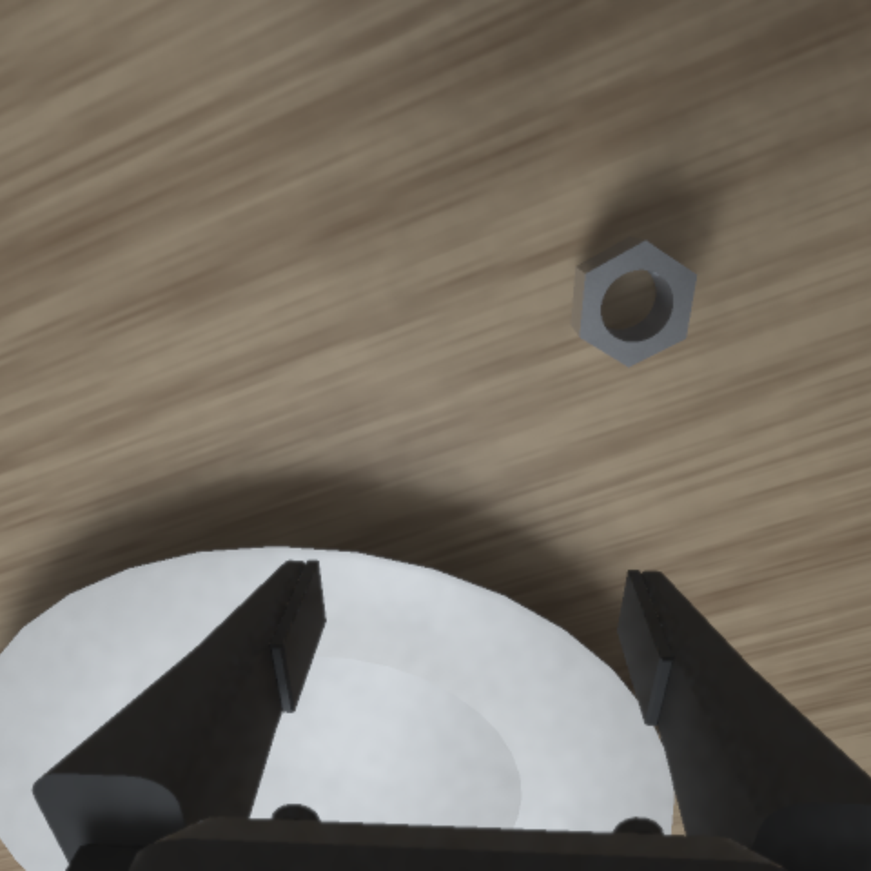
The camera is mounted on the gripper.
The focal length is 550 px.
Relative move from jaws to the plate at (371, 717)? Answer in inches. Format: JSON Positive means left and up and forward. Answer: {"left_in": 1.5, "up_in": -4.0, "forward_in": 1.9}
How far is the nut from my fingertips? Answer in inches. Format: JSON Answer: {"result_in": 3.2}
In the left-right direction, how far is the spot at (862, 519) from the fingers? Answer in inches. Format: JSON Count left as positive. Answer: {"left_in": -4.7}
